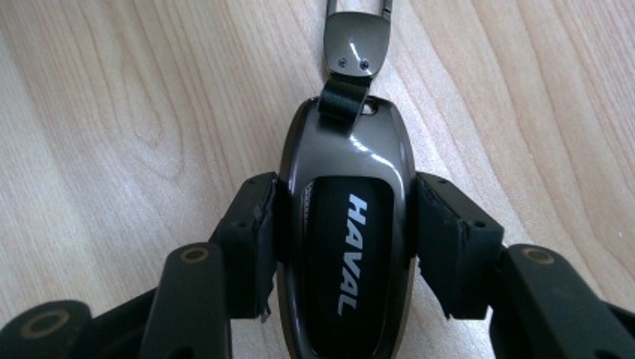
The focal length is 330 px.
The camera's distance to the spot at pixel (577, 72) comes out to 10.9 cm.
The camera is separated from the spot at pixel (241, 39) by 11.1 cm.
Of the spot at pixel (535, 283) and the spot at pixel (521, 199), the one farther from the camera is the spot at pixel (521, 199).
